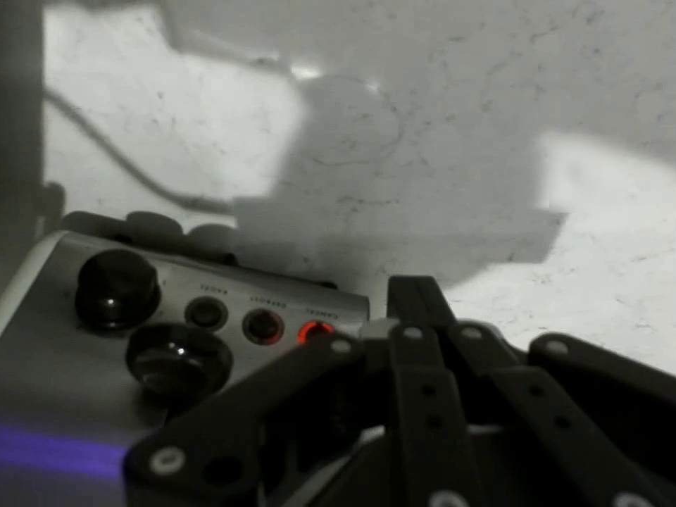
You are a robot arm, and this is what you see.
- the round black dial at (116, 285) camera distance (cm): 17.9
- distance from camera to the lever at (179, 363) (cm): 15.3
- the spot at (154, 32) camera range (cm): 16.5
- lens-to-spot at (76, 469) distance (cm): 15.3
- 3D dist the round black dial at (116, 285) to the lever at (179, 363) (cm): 4.5
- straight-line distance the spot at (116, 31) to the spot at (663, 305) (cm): 25.6
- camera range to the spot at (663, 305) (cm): 24.6
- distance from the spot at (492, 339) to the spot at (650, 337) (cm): 18.1
